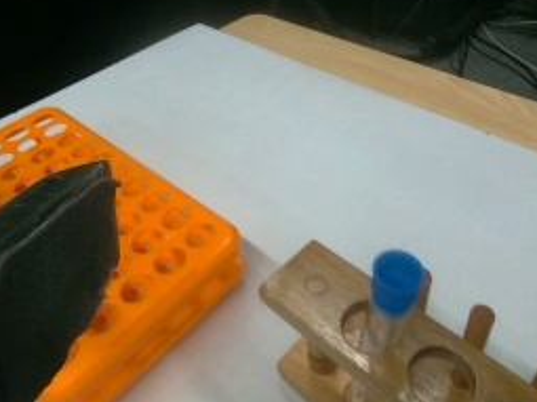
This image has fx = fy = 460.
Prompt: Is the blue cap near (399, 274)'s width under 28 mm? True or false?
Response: True

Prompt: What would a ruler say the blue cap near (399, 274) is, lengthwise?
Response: About 21 mm.

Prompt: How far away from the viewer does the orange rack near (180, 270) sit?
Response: About 246 mm from the camera.

